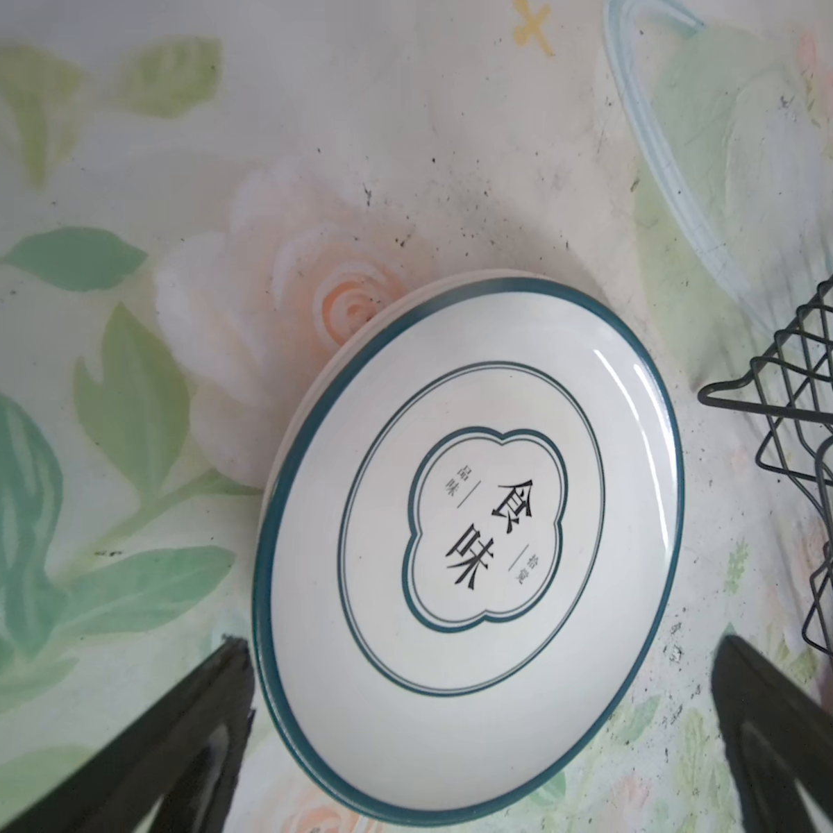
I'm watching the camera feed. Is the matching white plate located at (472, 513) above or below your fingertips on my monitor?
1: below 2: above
2
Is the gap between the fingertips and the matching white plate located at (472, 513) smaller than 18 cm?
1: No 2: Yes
2
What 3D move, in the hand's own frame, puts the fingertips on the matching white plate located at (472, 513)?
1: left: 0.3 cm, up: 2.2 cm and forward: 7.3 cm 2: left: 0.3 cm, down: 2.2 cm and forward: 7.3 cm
2
